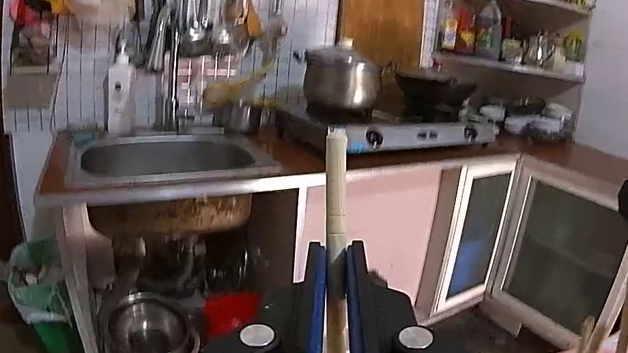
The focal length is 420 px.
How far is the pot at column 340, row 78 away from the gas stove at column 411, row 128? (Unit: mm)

261 mm.

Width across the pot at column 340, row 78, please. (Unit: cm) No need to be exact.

24 cm.

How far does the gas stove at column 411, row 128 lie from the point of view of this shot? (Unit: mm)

1260 mm.

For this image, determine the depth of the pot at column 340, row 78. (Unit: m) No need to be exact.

1.22 m.

